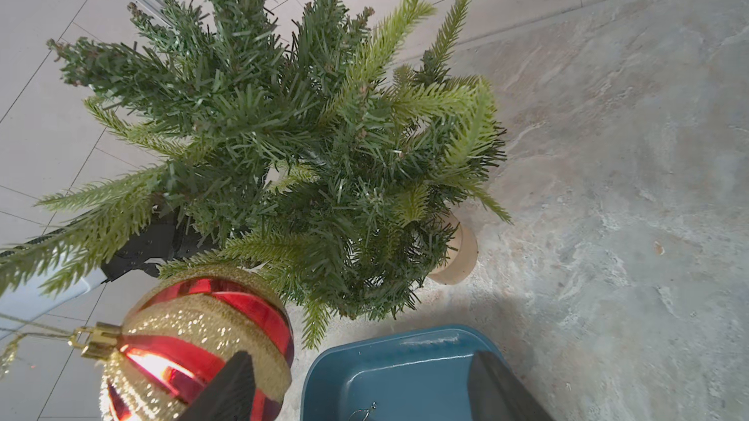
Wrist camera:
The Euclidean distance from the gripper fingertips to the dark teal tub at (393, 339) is 12 inches.
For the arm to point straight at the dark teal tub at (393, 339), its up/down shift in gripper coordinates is 9 inches down.
